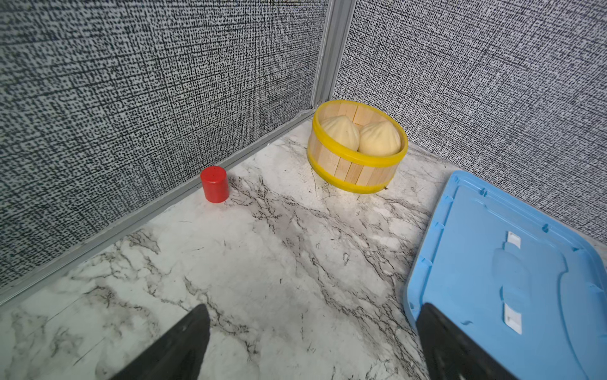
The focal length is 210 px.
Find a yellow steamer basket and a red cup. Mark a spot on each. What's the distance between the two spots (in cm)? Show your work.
Yellow steamer basket: pixel (355, 172), depth ~ 31.6 cm
Red cup: pixel (213, 176), depth ~ 25.8 cm
Gap in the image plane ~ 18.4 cm
Depth gap = 31.6 - 25.8 = 5.8 cm
Total distance = sqrt(gap in the image plane**2 + depth gap**2) = sqrt(18.4**2 + 5.8**2) = 19.3 cm
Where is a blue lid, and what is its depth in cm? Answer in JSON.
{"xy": [513, 276], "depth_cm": 29.1}
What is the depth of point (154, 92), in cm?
25.4
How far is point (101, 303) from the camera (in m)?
0.189
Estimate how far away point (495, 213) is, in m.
0.370
